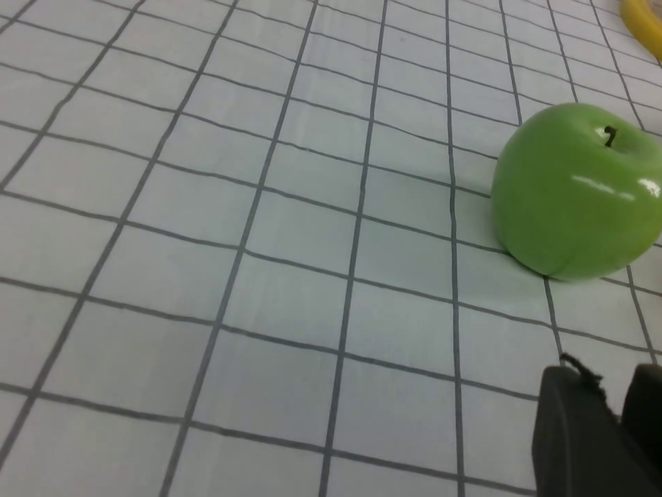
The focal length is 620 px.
The z-distance from the camera to the spot at pixel <480, 192> is 33 centimetres.
The spot at pixel <102, 323> sits 22 centimetres from the camera.
The camera is separated from the spot at pixel <225, 153> by 30 centimetres.
